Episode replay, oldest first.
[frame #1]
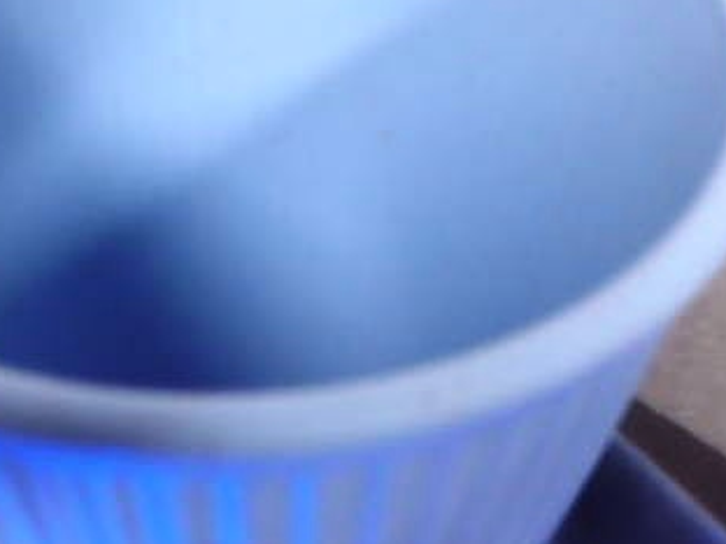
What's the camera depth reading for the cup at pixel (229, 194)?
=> Close to 12.9 centimetres.
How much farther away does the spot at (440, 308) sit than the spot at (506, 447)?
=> Something like 6.3 centimetres.
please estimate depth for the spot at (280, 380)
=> The spot at (280, 380) sits about 14.7 centimetres away.
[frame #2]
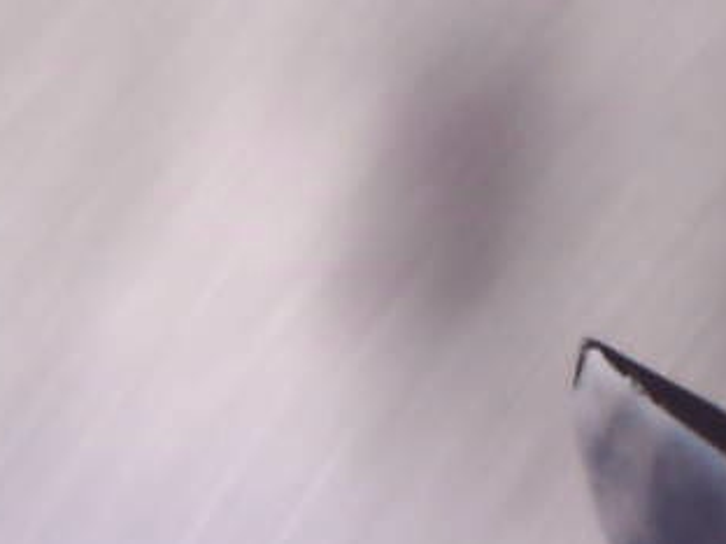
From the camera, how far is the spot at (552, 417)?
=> I'd say 21.1 centimetres.
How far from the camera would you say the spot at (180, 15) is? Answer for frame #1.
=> Somewhere near 11.4 centimetres.
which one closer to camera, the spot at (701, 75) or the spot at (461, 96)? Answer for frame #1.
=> The spot at (701, 75).
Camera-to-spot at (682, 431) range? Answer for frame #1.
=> I'd say 11.2 centimetres.
